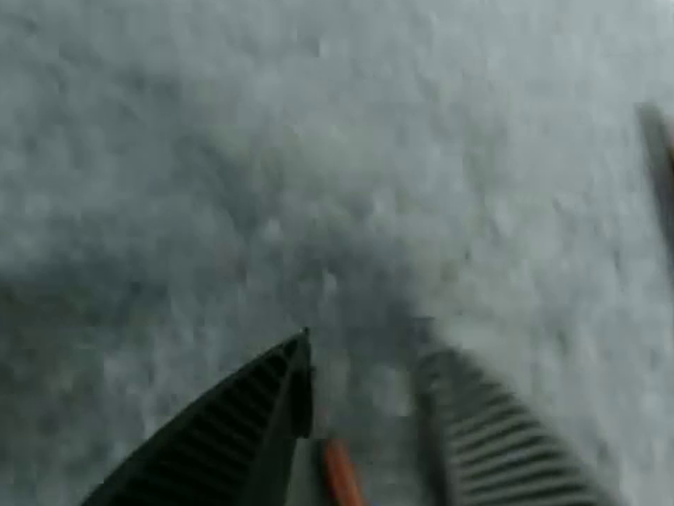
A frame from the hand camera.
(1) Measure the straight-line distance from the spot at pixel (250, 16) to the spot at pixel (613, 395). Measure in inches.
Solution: 8.3 in
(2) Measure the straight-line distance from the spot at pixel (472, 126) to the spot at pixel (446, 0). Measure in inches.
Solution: 3.2 in
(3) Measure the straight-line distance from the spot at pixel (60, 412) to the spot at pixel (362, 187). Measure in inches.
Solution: 5.1 in
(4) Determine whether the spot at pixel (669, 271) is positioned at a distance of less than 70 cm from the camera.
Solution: yes
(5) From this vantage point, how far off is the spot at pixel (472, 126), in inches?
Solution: 11.3 in
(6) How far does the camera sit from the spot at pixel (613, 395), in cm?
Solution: 25.4 cm
